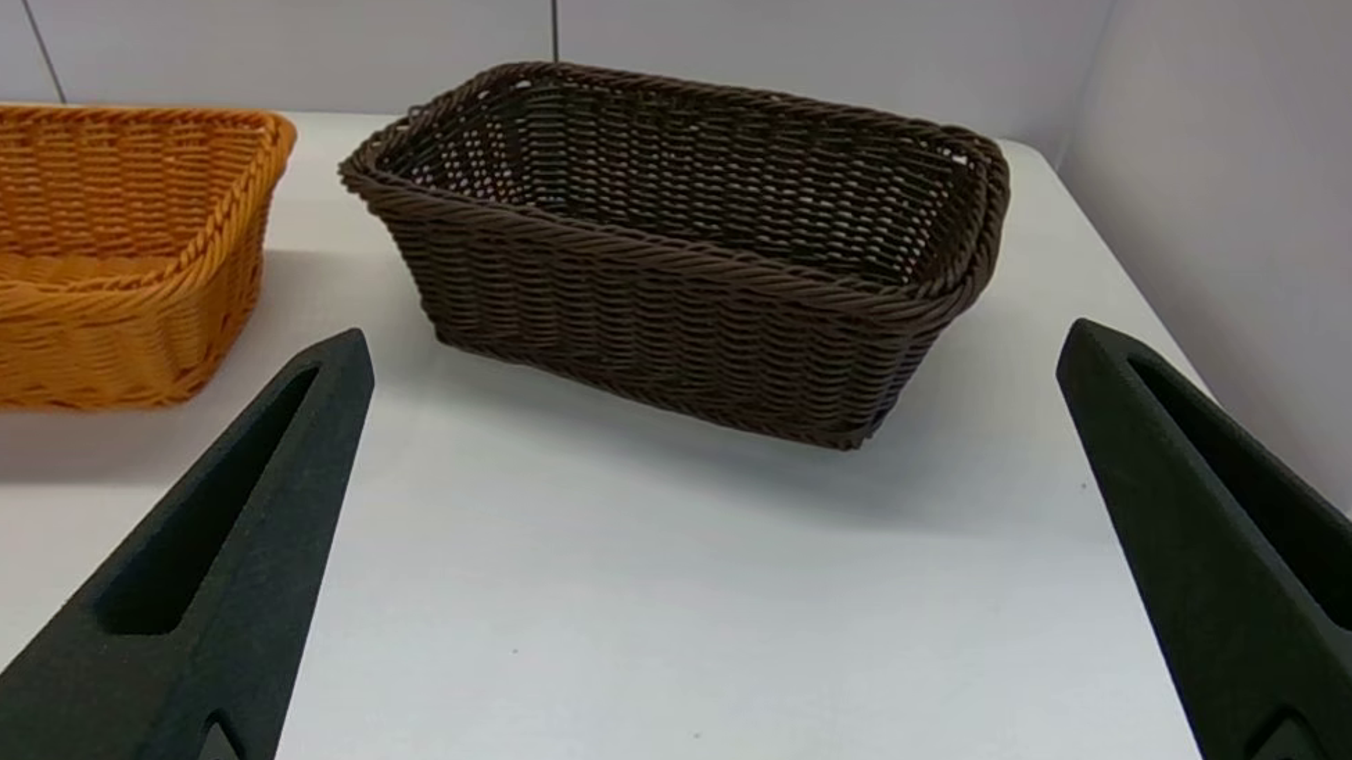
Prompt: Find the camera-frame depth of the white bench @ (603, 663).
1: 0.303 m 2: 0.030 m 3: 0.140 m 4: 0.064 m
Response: 1: 0.303 m

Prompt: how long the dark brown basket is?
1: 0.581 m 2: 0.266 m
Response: 2: 0.266 m

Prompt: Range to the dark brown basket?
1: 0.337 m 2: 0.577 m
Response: 1: 0.337 m

